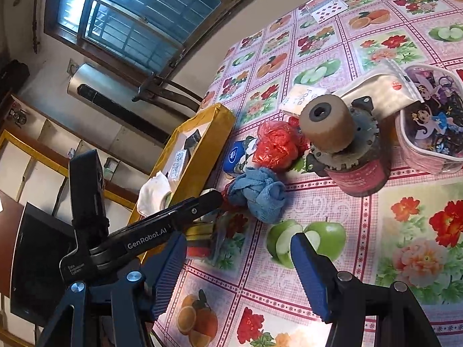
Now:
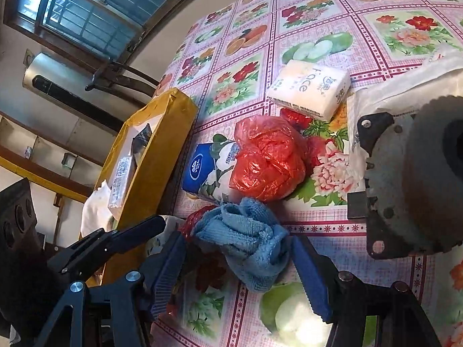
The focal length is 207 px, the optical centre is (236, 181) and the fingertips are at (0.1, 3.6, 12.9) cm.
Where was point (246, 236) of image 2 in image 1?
[257, 181]
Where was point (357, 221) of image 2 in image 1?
[326, 179]
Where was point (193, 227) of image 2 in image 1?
[228, 188]
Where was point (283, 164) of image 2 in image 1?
[283, 147]
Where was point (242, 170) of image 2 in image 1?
[259, 151]
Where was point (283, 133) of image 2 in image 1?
[284, 129]
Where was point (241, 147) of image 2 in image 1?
[260, 139]
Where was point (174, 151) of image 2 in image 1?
[217, 148]
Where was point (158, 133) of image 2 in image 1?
[207, 134]
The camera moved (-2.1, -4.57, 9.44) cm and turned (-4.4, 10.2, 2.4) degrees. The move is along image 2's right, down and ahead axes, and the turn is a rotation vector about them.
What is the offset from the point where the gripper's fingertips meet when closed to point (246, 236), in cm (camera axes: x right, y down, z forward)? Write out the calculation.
Same point in image 1: (257, 181)
Lens distortion: small
With the camera's turn undone = (257, 181) rotated by (4.4, -10.2, -2.4) degrees = (220, 165)
Disparity in y = 165 − 236 = -71 px
Pixels from centre = 165 − 181 = -16 px
Depth = (focal length × move down − pixels from centre × move ahead) / disparity = (207 × (-4.57) − (-16) × 9.44) / (-71) = (-945.99 − (-151.04)) / (-71) = -794.95 / (-71) = 11.2 cm
Right of the camera = (x − centre x) × depth / focal length = (246 − 236) × 11.2 / 207 = 0.5 cm
Down from the camera = (y − centre y) × depth / focal length = (236 − 181) × 11.2 / 207 = 3.0 cm
From the fingertips = (right, down, depth) − fingertips = (0.5, 3.0, 11.2) − (0.1, 3.6, 12.9) = (0.4, -0.6, -1.7) cm
Between the fingers? maybe
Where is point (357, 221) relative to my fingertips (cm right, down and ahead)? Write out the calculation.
Same point in image 1: (326, 179)
Lens distortion: too large to triangulate
Depth by eye ≈ 11.2 cm
Right of the camera ≈ 7.6 cm
Down from the camera ≈ 2.5 cm
From the fingertips = (right, down, depth) − fingertips = (7.6, 2.5, 11.2) − (0.1, 3.6, 12.9) = (7.5, -1.1, -1.7) cm
Between the fingers? no
